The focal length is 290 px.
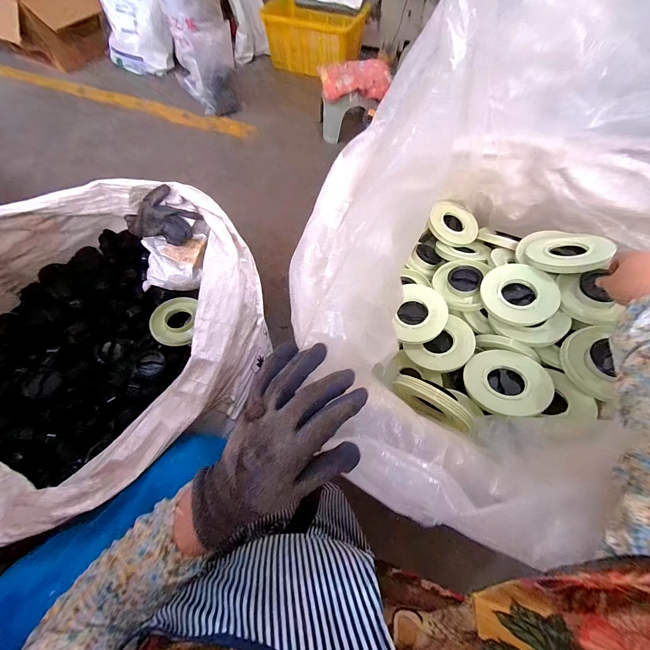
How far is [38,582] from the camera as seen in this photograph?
1.473 ft

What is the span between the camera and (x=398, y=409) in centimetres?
35.4

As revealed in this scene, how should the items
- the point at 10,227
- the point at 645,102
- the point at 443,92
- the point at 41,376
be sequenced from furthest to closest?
1. the point at 41,376
2. the point at 10,227
3. the point at 645,102
4. the point at 443,92

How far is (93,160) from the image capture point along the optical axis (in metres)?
1.48

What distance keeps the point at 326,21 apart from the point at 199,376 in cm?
249.3

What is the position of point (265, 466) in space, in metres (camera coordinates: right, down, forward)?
(-0.048, 0.114, 0.234)

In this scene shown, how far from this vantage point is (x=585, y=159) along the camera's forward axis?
541mm

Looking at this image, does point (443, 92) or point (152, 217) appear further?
point (152, 217)

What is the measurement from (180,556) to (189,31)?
8.249 feet

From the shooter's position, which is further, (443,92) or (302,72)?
(302,72)

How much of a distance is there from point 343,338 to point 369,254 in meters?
0.09

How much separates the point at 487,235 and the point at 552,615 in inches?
28.66

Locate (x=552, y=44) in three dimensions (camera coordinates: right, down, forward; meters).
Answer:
(0.334, -0.413, 0.427)

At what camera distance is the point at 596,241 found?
0.53m

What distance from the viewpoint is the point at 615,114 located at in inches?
17.65

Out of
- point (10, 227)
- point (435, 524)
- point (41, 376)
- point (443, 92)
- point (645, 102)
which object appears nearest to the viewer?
point (435, 524)

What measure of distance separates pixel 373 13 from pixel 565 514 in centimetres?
281.1

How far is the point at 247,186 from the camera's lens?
1.65 metres

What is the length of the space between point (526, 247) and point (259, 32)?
8.037ft

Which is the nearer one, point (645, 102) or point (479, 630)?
point (479, 630)

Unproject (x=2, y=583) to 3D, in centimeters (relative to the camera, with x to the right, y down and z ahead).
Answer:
(-49.3, 39.6, 44.4)

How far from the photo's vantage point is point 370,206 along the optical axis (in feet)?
0.95

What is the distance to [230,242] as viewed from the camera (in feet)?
2.21
